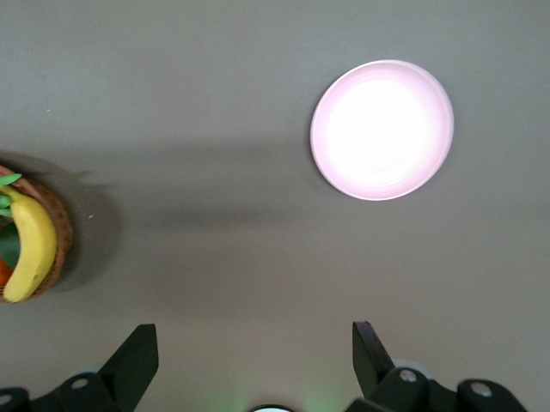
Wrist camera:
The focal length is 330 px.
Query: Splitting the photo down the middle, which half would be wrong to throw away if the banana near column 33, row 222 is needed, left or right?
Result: left
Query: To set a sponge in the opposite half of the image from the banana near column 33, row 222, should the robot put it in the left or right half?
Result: right
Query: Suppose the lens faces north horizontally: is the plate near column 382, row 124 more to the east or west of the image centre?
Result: east
